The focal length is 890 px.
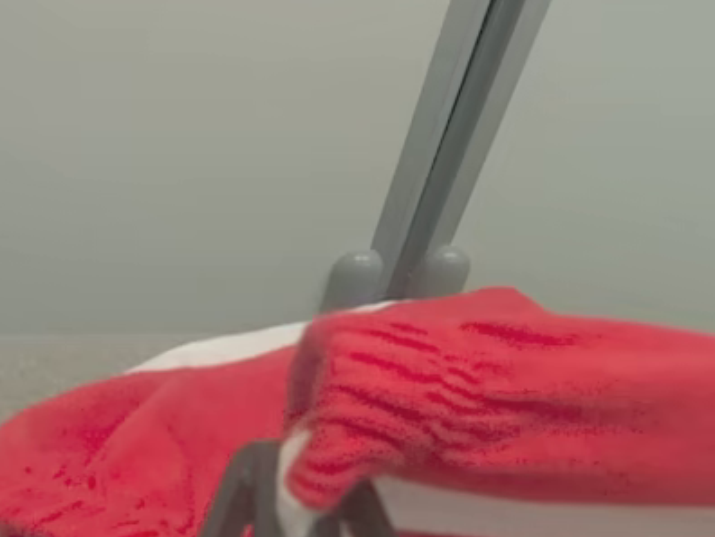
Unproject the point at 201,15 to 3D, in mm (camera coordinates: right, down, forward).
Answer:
(-85, -135, 501)

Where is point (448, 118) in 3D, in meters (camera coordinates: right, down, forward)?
(0.057, -0.093, 0.589)

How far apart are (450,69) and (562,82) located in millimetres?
98

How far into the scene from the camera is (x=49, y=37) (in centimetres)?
47.4

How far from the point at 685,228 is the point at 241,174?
386mm

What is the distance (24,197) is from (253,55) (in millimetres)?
155

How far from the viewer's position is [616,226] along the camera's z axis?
28.44 inches

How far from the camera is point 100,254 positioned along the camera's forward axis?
21.83 inches

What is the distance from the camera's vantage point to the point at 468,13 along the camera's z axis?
0.548 m

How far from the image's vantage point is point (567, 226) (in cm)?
70.5

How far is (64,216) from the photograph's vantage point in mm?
532

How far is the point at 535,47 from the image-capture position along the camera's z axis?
58.8 centimetres

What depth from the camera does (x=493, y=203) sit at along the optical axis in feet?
2.171

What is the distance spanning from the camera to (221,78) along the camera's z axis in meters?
0.525

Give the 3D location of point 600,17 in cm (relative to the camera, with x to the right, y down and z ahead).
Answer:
(15.6, -15.9, 60.9)

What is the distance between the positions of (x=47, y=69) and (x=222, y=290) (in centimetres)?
18.8
